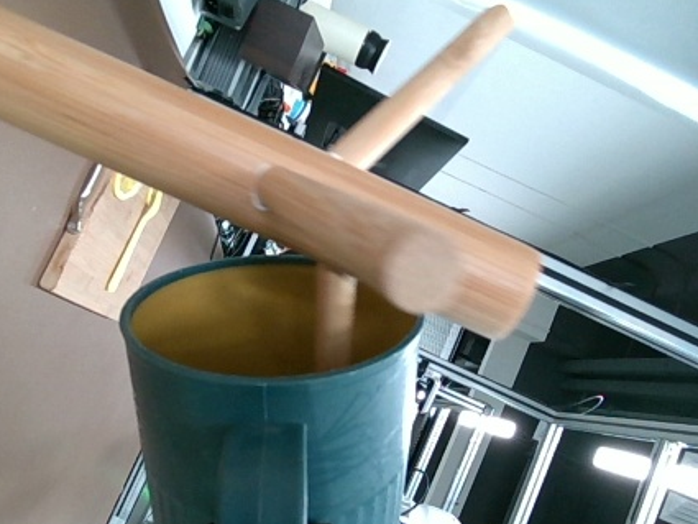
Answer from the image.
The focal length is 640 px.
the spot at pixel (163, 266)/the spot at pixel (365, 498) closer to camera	spot at pixel (365, 498)
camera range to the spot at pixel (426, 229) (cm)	14
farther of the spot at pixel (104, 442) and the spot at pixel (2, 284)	spot at pixel (104, 442)
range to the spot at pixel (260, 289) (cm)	19
